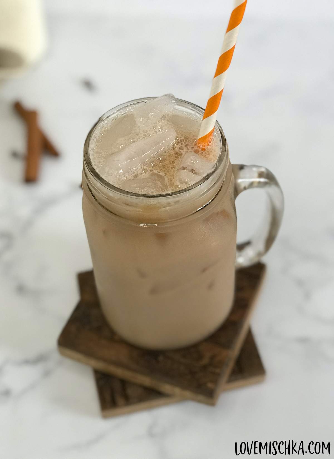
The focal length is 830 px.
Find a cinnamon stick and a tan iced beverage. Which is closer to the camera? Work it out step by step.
Cinnamon stick: at (33, 147), depth ≈ 61.6 cm
Tan iced beverage: at (160, 222), depth ≈ 41.4 cm
Comparison: 41.4 < 61.6
Answer: tan iced beverage
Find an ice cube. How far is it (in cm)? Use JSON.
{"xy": [138, 153], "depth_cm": 42.5}
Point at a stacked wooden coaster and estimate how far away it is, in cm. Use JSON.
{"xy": [164, 367], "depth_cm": 47.6}
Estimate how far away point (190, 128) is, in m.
0.443
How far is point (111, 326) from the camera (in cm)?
49.7
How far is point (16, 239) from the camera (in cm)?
56.9
